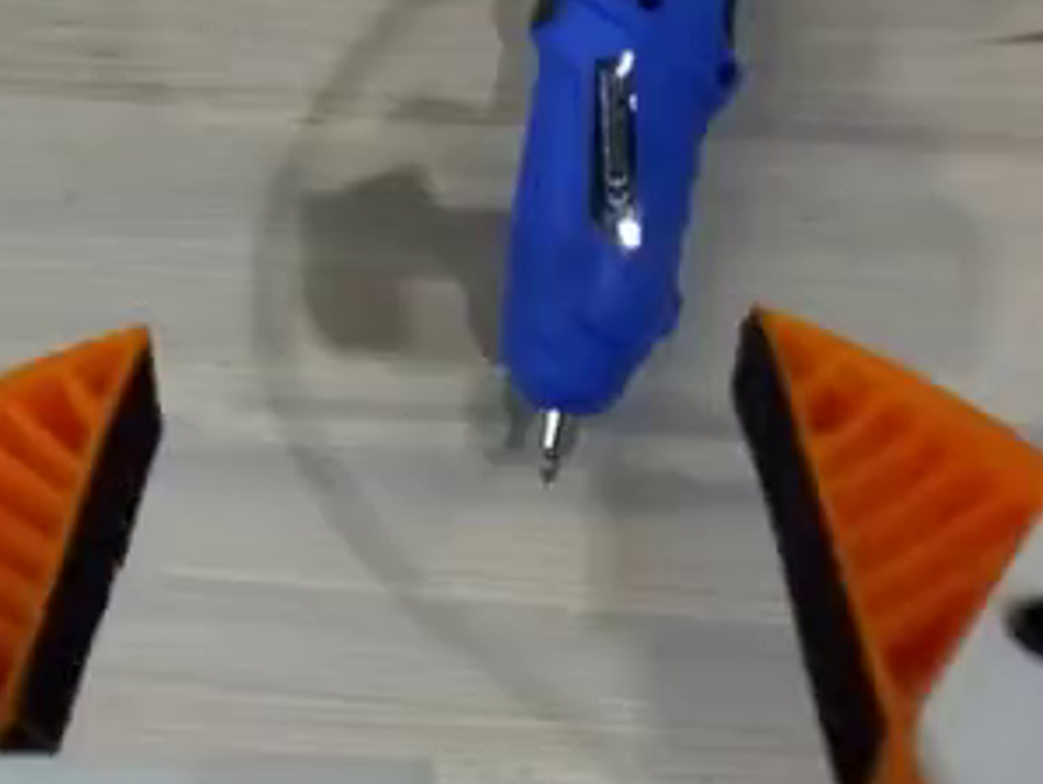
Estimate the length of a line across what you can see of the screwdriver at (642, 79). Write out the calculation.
True span ~ 5.3 cm
Endpoints: (532, 67), (734, 90)
Span in pixels = sqrt((734 - 532)**2 + (90 - 67)**2) = 203 px
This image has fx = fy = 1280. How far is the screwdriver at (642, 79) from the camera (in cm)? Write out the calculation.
Depth = focal length * true span / span in pixels = 1280 * 5.3 / 203 = 33.4 cm
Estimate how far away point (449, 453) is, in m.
0.385
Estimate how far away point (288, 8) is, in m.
0.362
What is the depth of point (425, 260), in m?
0.374
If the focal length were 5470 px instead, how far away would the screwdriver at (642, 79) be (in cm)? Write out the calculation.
Depth = focal length * true span / span in pixels = 5470 * 5.3 / 203 = 142.8 cm
